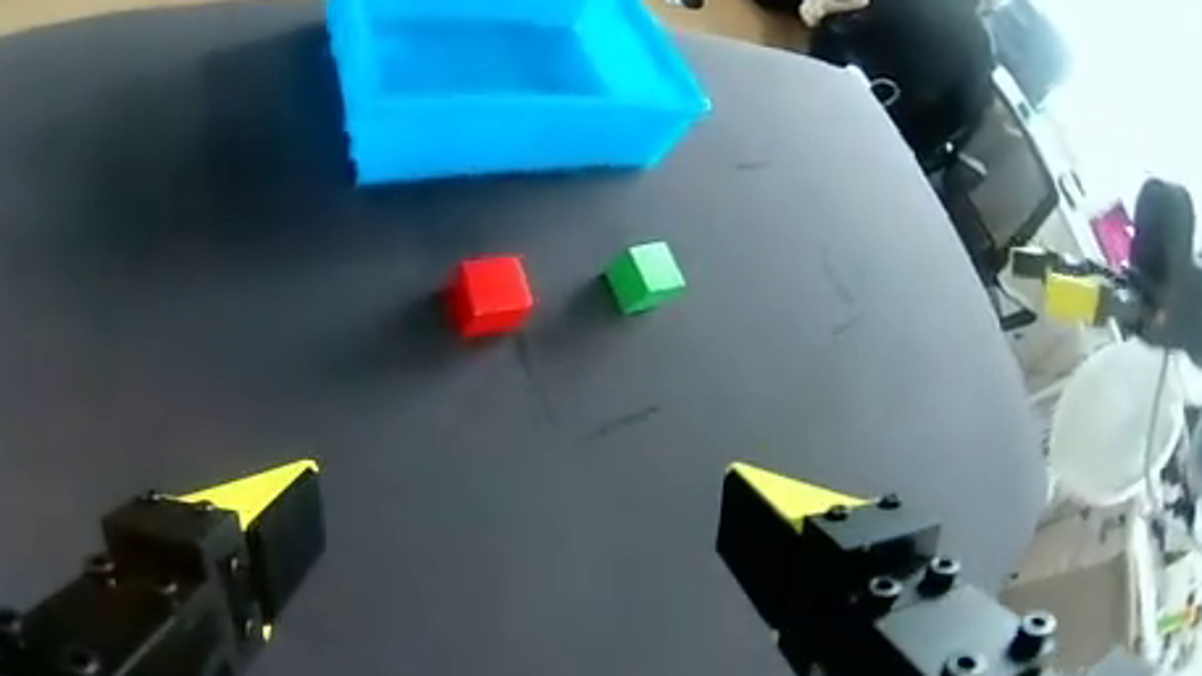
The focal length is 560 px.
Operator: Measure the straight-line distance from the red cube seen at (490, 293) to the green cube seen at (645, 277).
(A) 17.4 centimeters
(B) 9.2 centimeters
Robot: B
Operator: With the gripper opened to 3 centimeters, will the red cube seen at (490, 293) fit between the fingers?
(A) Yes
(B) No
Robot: B
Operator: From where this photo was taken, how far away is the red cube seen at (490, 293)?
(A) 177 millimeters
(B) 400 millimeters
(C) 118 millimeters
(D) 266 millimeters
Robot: D
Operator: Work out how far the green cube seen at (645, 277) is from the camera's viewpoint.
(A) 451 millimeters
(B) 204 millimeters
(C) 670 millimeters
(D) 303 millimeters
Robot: D
